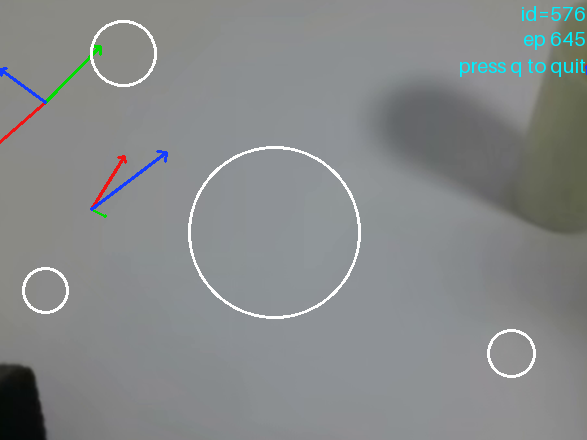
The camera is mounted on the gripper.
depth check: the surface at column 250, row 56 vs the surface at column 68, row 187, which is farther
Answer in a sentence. Checking the surface at column 250, row 56 against the surface at column 68, row 187, the farther from the camera turns out to be the surface at column 250, row 56.
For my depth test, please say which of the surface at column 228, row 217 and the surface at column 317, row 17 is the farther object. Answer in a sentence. Between the surface at column 228, row 217 and the surface at column 317, row 17, the greater distance from the camera belongs to the surface at column 317, row 17.
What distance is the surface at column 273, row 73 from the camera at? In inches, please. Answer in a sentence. The surface at column 273, row 73 lies at roughly 17.8 inches from the camera.
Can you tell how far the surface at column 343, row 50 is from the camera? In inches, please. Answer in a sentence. The surface at column 343, row 50 is at a depth of 18.5 inches.
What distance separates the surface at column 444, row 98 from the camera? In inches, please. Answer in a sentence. The picture puts the surface at column 444, row 98 at a depth of 17.6 inches.
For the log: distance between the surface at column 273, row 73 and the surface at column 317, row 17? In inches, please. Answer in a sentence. Between the surface at column 273, row 73 and the surface at column 317, row 17, the distance is 2.3 inches.
